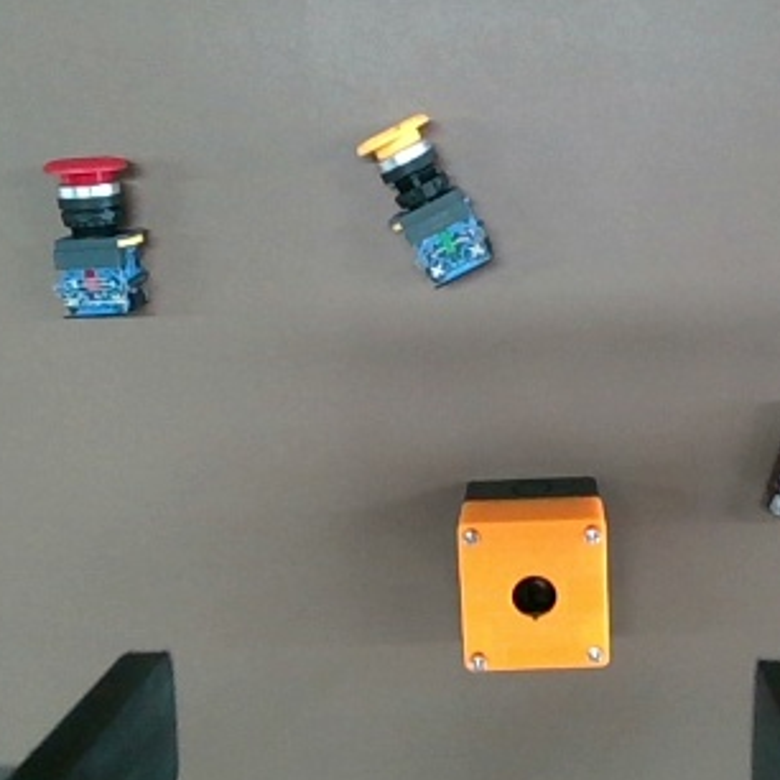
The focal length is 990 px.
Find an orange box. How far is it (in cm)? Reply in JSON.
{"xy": [536, 613], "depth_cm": 48.5}
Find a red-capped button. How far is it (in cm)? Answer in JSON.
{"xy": [82, 169], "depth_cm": 47.5}
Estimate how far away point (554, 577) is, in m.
0.479
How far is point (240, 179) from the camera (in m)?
0.502
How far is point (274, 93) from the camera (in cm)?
49.5
